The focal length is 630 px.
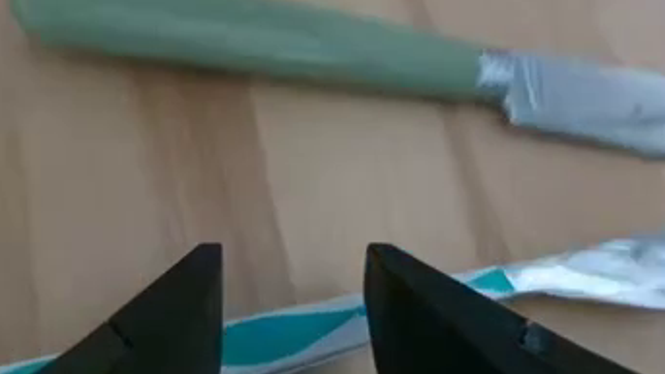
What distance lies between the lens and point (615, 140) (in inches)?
5.52

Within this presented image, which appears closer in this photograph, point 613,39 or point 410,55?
point 410,55

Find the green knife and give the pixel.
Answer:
(247, 30)

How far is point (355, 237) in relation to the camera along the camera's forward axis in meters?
0.113

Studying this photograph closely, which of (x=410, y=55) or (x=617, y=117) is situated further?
(x=617, y=117)

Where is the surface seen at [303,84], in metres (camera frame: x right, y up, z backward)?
(-0.006, 0.019, -0.116)

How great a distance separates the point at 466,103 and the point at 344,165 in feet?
0.104

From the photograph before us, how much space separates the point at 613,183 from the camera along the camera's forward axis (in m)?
0.138

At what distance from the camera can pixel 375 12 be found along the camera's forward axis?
0.414 feet

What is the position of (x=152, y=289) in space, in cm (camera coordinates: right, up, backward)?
(-2.4, -1.4, -8.2)

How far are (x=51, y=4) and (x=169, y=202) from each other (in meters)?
0.038

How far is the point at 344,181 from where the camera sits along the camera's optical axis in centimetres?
11.5

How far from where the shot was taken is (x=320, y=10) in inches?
4.53

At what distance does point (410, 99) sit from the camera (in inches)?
4.92

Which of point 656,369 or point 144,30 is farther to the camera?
point 656,369

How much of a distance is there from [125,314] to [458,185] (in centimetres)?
7.1

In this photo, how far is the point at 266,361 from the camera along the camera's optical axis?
10.1 centimetres
